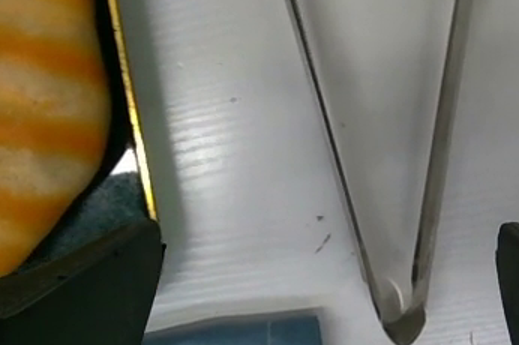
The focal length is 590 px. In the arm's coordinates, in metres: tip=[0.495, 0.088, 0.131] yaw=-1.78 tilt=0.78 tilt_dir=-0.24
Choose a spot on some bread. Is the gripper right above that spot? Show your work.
Bread: at (21, 149)
Going straight down, the gripper lands at: (328, 180)
Offset right in the image ≈ -0.111 m
Offset up in the image ≈ 0.016 m
Image right, in the arm's axes = (cos(yaw), sin(yaw)) = (cos(-1.78), sin(-1.78)) = (-0.208, -0.978)
Image up, in the arm's axes = (-sin(yaw), cos(yaw)) = (0.978, -0.208)
Move = offset right × image right + offset up × image up = -0.111 × (-0.208, -0.978) + 0.016 × (0.978, -0.208) = (0.039, 0.105) m
Goal = tip + move = (0.495, 0.088) + (0.039, 0.105) = (0.534, 0.193) m
Length of the move = √(0.039² + 0.105²) = 0.112 m
Lined up (within 0.02 m)? 0.112 ≥ 0.02, so no
